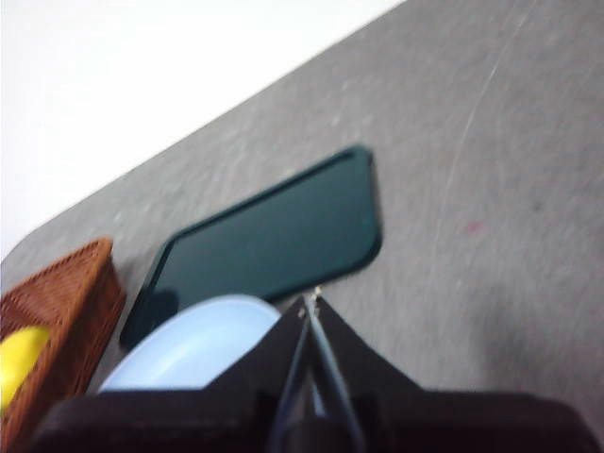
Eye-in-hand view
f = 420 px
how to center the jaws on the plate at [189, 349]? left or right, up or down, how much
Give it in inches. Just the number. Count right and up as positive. -3.5, -5.0
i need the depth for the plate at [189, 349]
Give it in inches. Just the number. 12.4
